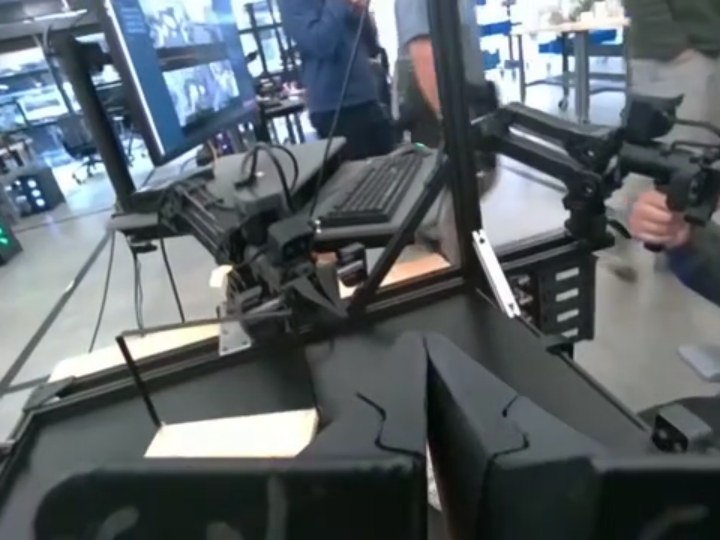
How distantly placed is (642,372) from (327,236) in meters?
1.431

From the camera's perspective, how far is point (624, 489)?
34 mm

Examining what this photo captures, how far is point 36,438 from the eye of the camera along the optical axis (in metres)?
0.705

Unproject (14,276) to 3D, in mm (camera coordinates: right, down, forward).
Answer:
(-2959, 58, 4243)

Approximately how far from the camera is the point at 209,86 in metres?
1.318

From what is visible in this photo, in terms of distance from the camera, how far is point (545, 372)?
61.6cm

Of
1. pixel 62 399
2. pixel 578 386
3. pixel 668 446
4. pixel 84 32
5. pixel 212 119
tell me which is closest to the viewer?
pixel 668 446

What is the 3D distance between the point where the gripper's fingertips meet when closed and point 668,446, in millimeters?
472

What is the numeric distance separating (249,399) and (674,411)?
1.696 feet

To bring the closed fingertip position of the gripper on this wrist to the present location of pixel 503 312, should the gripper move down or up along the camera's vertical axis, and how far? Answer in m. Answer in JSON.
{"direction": "down", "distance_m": 0.047}

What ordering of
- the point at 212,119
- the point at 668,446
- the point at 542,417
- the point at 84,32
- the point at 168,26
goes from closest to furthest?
the point at 542,417 < the point at 668,446 < the point at 84,32 < the point at 168,26 < the point at 212,119

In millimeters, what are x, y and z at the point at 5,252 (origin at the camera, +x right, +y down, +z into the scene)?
(-3342, -163, 4675)

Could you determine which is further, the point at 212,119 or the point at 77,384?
the point at 212,119

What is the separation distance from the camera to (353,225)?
1050 mm

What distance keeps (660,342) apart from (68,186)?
19.825 ft

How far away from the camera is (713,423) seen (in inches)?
28.64

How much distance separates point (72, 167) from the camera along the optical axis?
5.653 metres

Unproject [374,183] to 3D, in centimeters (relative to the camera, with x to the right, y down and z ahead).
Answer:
(3.7, -21.4, 120.8)

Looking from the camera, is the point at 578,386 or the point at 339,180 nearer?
the point at 578,386

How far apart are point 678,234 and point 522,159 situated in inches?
12.77

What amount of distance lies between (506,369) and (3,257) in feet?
17.580

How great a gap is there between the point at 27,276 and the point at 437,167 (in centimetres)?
449.5

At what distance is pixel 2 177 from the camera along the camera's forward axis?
204.00 inches

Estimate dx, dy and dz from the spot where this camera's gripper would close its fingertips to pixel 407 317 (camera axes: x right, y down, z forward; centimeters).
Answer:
(6.5, 5.8, 69.6)

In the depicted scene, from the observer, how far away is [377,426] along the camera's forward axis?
65mm

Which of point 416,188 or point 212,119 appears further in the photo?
point 212,119

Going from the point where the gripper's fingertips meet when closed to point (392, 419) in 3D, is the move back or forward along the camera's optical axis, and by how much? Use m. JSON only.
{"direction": "back", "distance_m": 0.042}
